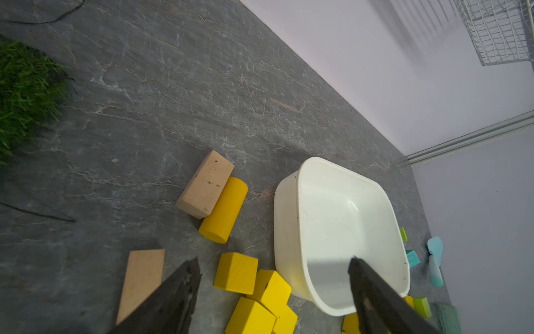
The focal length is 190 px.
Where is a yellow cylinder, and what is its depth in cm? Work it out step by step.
Position in the image: (224, 209)
Opposite edges: (215, 205), (237, 215)
Apparent size = √((237 − 215)² + (215 − 205)²) = 24 px
True size ≈ 2.5 cm
Depth = focal length × true size ÷ apparent size = 190 × 2.5 ÷ 24 = 19.8 cm
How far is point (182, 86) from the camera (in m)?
0.24
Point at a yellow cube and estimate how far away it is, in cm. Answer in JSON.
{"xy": [235, 273], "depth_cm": 17.2}
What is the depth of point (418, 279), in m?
0.46
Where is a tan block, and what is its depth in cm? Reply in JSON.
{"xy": [206, 184], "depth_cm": 18.5}
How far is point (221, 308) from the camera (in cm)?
18.2
